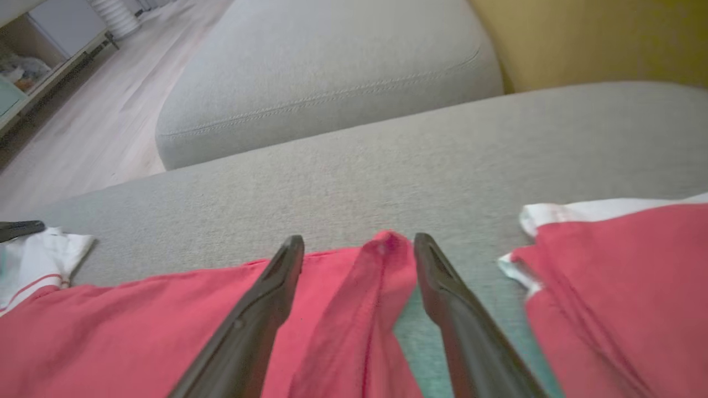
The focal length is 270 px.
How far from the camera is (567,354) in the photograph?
0.099m

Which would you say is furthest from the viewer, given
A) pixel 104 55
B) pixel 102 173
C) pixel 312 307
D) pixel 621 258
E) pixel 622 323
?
pixel 104 55

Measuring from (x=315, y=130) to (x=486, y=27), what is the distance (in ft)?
1.100

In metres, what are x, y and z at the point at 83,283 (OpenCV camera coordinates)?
(-0.214, 0.049, 0.206)

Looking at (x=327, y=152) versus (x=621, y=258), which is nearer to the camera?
(x=621, y=258)

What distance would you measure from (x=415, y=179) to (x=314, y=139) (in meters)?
0.133

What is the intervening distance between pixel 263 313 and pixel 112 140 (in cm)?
164.2

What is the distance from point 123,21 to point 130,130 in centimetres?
197.9

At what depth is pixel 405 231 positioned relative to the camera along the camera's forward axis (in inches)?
6.57

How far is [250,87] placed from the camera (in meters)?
0.390

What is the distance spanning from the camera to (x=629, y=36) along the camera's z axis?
0.868ft

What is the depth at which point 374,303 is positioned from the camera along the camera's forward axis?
0.122 m

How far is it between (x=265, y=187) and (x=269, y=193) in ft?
0.038

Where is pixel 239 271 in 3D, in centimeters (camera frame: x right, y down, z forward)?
(-7.3, 3.2, 17.4)

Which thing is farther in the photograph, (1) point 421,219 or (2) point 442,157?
(2) point 442,157

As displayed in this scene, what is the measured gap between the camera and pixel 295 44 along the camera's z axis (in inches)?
15.93

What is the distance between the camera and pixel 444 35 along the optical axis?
35.5 centimetres

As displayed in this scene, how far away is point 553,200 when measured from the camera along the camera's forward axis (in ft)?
0.521

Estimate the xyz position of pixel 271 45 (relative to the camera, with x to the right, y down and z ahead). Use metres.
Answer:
(-0.130, -0.276, 0.423)

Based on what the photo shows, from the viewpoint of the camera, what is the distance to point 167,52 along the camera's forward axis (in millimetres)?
1750

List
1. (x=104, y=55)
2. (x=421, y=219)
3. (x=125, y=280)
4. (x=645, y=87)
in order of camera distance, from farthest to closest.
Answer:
(x=104, y=55) > (x=645, y=87) > (x=125, y=280) > (x=421, y=219)

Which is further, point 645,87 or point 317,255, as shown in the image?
point 645,87

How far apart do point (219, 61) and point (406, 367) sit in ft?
1.739
